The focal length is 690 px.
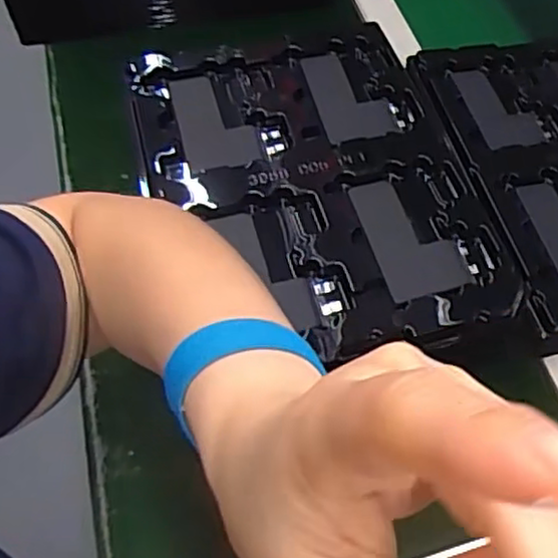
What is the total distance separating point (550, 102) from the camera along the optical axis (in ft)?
1.86

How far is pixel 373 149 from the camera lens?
48.8 cm

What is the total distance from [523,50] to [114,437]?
470mm

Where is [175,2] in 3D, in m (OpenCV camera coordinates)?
(-0.096, -0.260, 0.644)

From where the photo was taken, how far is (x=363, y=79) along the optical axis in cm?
52.8

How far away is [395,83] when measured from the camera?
52.6 centimetres

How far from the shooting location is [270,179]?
470mm

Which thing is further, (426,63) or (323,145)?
(426,63)

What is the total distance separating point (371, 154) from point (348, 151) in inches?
0.66

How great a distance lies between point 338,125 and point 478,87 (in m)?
0.16

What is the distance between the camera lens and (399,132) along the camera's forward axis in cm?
50.0

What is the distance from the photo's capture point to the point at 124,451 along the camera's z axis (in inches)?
17.79

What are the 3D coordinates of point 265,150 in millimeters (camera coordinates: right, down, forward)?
(-9, -95, 502)

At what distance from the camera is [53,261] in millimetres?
339

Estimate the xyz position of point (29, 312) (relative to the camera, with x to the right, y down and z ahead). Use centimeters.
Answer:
(-10.6, 1.3, 32.0)

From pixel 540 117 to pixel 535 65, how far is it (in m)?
0.06

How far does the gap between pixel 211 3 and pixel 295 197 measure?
289 millimetres

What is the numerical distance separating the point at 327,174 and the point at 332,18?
0.952 ft

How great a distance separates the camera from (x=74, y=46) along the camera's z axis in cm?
65.3
